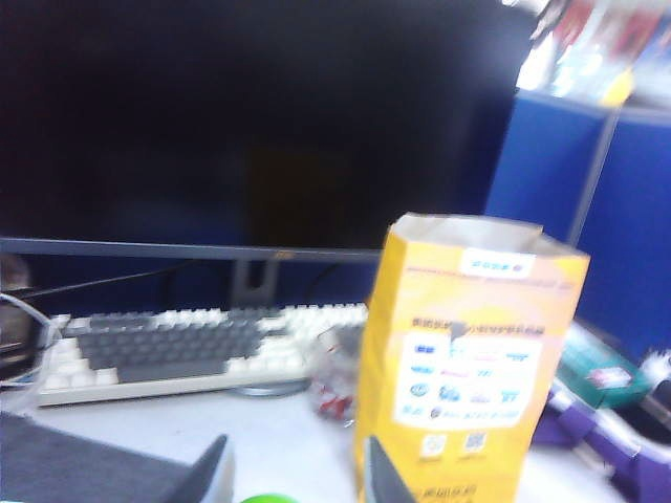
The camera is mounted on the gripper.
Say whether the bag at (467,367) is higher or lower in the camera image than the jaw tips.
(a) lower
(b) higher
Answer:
b
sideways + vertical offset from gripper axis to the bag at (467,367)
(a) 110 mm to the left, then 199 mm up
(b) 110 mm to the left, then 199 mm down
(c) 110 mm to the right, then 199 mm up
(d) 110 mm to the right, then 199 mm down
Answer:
d
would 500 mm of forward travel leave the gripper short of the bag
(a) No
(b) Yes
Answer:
a
